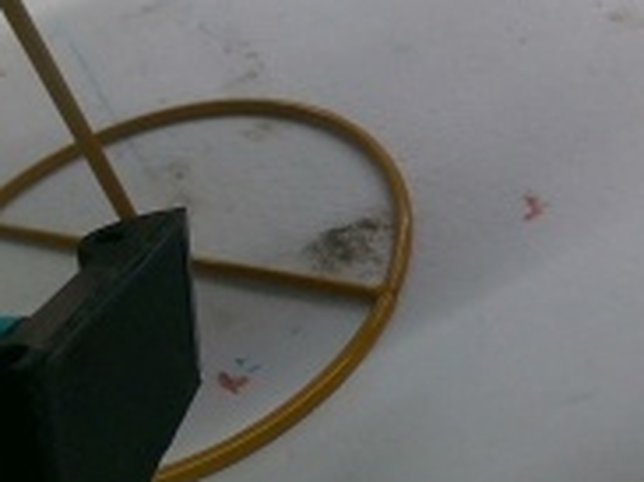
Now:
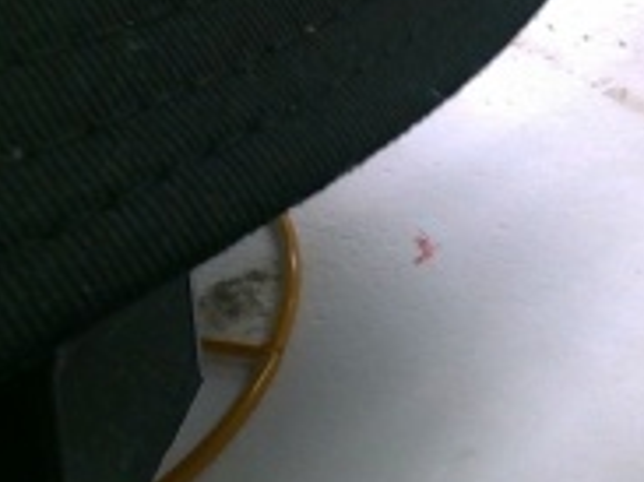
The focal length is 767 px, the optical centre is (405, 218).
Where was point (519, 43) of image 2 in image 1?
[620, 18]
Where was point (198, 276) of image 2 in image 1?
[309, 223]
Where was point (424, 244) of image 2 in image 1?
[533, 202]
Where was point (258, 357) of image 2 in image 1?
[372, 299]
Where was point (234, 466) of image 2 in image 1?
[353, 396]
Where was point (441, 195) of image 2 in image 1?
[548, 157]
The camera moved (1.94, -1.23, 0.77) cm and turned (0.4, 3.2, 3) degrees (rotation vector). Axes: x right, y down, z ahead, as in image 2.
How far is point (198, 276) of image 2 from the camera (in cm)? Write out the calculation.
In image 1: (309, 223)
Lens distortion: small
Without the rotation = (309, 223) rotated by (-0.4, -3.2, -3) degrees = (266, 235)
Shift in x = 266 - 198 = 68 px
Pixels from centre = 266 - 405 = -139 px
Depth = (focal length · move right - pixels from centre · move ahead) / shift = (767 · 1.94 - (-139) · 0.77) / 68 = (1487.98 - (-107.03)) / 68 = 1595.01 / 68 = 23.5 cm
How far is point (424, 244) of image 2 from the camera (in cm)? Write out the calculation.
In image 1: (533, 202)
Lens distortion: small
Without the rotation = (533, 202) rotated by (-0.4, -3.2, -3) degrees = (488, 202)
Shift in x = 488 - 424 = 64 px
Pixels from centre = 488 - 405 = 83 px
Depth = (focal length · move right - pixels from centre · move ahead) / shift = (767 · 1.94 - 83 · 0.77) / 64 = (1487.98 - 63.91) / 64 = 1424.07 / 64 = 22.3 cm
